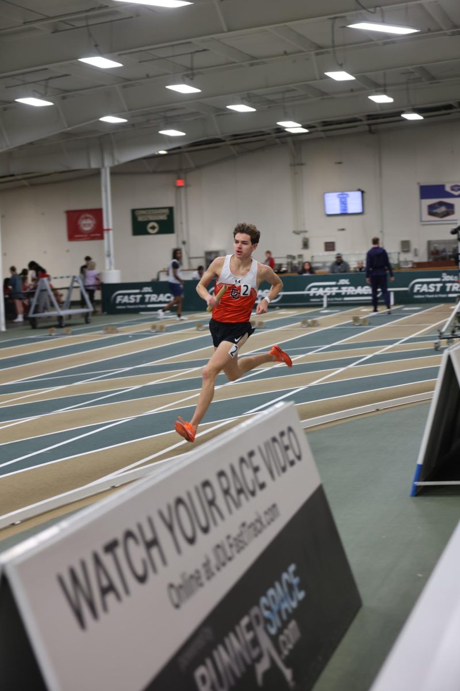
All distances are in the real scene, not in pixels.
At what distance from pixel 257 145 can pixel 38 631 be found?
36210mm

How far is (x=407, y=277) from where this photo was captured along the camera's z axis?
2706 centimetres

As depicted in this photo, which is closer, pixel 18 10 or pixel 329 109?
pixel 18 10

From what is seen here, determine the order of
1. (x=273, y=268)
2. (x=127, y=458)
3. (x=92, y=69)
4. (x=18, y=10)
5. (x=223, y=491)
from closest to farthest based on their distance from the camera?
(x=223, y=491), (x=127, y=458), (x=18, y=10), (x=92, y=69), (x=273, y=268)

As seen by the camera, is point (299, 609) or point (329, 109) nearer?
point (299, 609)

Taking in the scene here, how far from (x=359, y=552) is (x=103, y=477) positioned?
2619 mm

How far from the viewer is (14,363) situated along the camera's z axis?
16.5 meters

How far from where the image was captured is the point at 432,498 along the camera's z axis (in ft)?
19.5

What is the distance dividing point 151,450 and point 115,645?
5641 mm

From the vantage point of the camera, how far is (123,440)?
8.47m

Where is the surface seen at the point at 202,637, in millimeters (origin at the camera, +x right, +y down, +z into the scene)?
(-84, 894, 2658)

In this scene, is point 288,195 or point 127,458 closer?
point 127,458

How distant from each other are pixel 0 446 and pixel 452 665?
6546mm

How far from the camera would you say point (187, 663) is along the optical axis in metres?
2.54

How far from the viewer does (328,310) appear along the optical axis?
2603cm

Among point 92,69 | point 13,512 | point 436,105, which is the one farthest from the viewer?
point 436,105

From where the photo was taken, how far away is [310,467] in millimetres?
3885

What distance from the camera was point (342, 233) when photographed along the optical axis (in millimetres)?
35625

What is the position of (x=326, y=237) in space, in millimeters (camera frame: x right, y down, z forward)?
(4008, -4460, 35906)

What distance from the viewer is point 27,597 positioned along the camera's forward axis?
205 centimetres

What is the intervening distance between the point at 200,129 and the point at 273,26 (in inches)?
577

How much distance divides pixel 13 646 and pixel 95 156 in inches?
1189

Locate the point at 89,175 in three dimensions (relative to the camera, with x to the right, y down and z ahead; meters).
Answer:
(-6.33, -7.62, 39.06)
